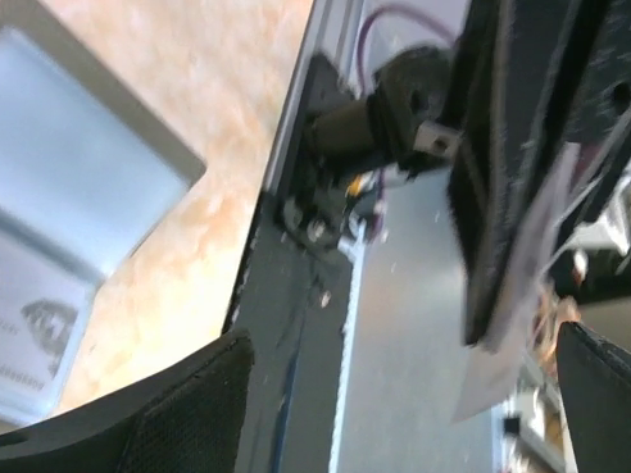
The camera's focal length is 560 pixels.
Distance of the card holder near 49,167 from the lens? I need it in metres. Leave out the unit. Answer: 0.244
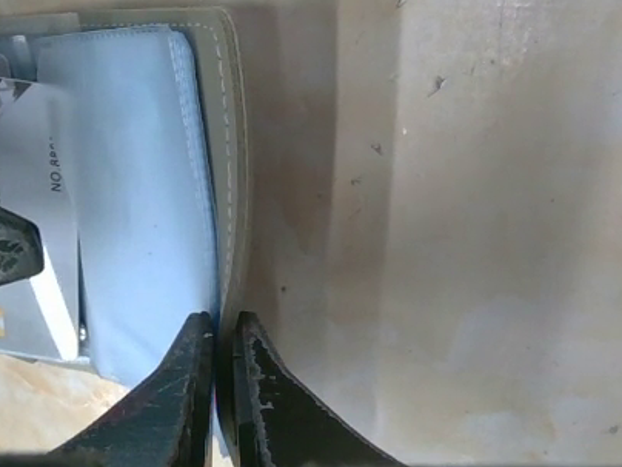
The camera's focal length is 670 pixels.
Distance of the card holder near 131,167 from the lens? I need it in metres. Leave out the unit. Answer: 0.151
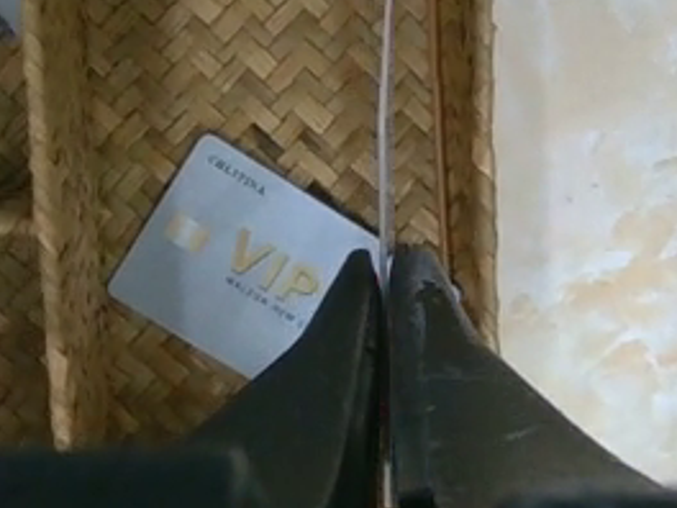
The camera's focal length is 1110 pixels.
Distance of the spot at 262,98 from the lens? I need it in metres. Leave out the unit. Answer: 0.308
